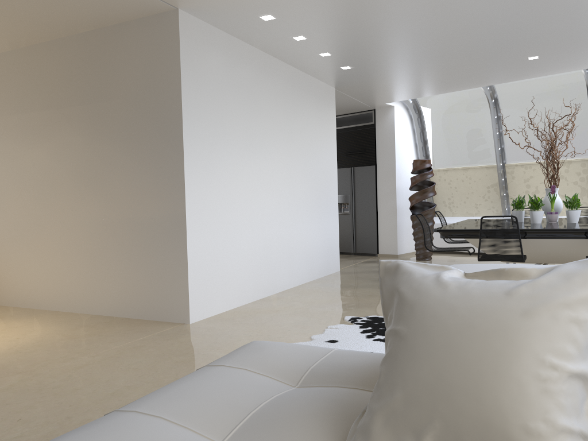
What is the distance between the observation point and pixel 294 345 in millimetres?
2143

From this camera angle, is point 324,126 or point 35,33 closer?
point 35,33

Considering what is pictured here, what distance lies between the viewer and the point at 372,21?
5.13 metres

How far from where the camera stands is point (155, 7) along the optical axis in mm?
4612

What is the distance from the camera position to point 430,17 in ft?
16.6

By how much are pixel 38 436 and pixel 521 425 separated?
2.35 metres

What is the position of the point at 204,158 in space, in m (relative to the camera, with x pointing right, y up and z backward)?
(-0.88, 0.61, -4.96)

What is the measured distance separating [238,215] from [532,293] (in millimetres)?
4566

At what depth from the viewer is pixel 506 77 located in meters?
7.66

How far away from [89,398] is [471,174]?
342 inches

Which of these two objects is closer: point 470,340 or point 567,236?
point 470,340

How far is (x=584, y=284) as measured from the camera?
3.43 ft

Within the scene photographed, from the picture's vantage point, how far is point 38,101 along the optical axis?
218 inches

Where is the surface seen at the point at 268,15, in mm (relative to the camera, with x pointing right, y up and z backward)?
(-245, 1966, -4891)

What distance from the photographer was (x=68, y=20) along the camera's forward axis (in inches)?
192

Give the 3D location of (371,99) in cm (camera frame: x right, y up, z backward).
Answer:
(136, 214, -898)

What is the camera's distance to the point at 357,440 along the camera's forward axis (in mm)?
1169

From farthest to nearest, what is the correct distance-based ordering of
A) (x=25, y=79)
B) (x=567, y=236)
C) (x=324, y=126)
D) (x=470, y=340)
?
(x=324, y=126)
(x=25, y=79)
(x=567, y=236)
(x=470, y=340)

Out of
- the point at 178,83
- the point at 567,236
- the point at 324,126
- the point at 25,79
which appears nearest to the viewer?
the point at 178,83

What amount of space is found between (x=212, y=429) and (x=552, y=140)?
21.1 ft

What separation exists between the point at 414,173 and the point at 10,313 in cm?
682

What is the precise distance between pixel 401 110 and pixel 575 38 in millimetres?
4179

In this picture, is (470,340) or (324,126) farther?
(324,126)
